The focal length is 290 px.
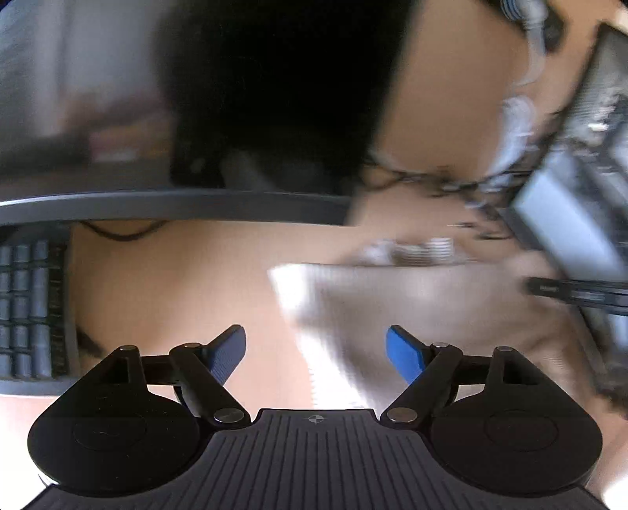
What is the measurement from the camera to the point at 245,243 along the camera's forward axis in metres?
0.243

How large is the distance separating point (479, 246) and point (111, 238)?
1.315 feet

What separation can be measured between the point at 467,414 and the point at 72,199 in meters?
0.172

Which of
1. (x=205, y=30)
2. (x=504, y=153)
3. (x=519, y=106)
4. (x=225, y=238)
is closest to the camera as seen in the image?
(x=205, y=30)

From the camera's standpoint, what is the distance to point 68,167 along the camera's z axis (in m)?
0.095

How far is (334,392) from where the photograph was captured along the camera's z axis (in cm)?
17.4

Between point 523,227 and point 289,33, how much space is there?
0.445 m

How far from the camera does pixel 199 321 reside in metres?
0.187

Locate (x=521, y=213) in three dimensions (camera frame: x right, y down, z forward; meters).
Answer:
(0.326, -0.068, 0.380)

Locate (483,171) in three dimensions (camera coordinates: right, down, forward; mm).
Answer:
(279, -140, 415)

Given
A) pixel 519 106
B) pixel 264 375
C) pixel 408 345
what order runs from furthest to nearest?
pixel 519 106
pixel 264 375
pixel 408 345

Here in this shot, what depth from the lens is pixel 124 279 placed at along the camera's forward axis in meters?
0.189

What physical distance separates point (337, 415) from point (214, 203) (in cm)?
10.7

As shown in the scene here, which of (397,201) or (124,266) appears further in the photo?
(397,201)

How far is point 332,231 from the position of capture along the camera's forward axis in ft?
0.916

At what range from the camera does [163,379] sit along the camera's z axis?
0.083 metres

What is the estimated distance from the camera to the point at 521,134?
0.344 meters

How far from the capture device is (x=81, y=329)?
5.97 inches

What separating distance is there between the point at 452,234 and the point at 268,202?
10.78 inches

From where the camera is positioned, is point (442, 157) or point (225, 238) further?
point (442, 157)

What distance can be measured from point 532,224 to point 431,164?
0.612 ft

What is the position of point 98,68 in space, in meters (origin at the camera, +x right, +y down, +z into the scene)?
(-0.081, -0.072, 0.073)

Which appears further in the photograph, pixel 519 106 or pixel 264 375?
pixel 519 106
